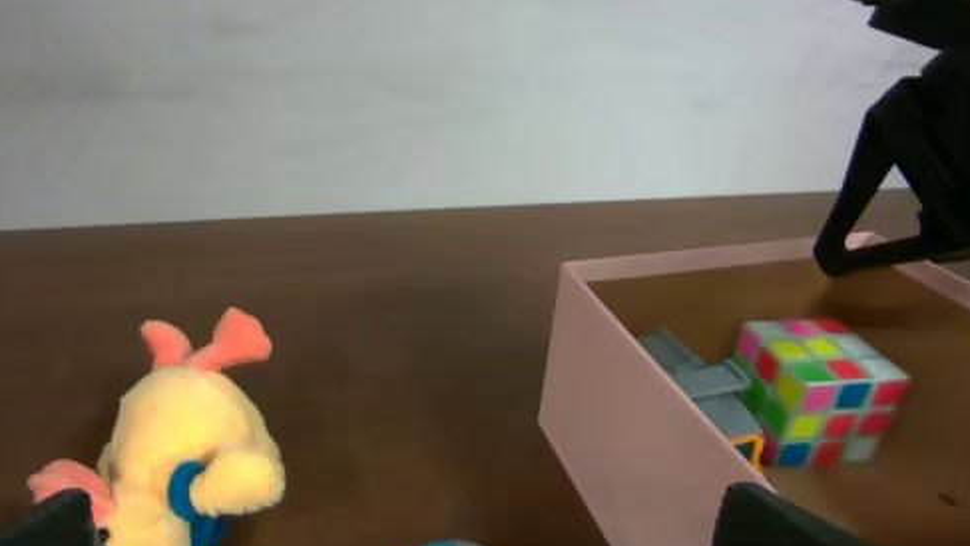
Operator: An arrow drawn on the photo from the plush to the colourful cube at <825, 391> points which way horizontally, right or left?
Robot: right
Operator: Would the colourful cube at <825, 391> have to move rightward in the image to sit directly above or below the plush?
Robot: no
